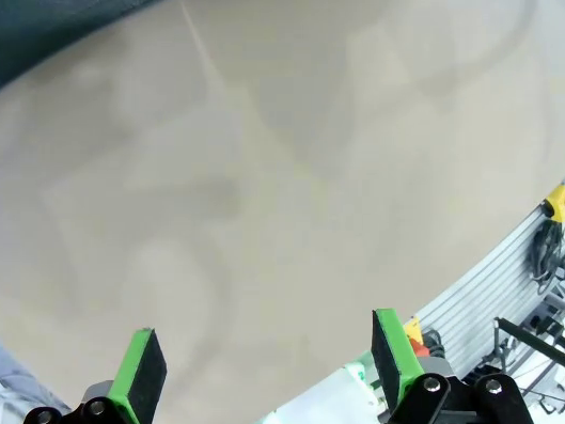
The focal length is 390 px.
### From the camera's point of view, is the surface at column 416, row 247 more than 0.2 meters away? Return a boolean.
true

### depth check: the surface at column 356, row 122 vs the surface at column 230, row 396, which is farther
the surface at column 230, row 396

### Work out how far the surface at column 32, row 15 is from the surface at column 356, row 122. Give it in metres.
0.233 meters

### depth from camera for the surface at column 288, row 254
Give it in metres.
0.307 meters

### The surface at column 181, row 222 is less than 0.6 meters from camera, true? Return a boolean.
true

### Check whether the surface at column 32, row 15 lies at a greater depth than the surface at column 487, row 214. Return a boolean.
false

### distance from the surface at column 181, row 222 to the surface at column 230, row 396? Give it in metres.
0.187 meters

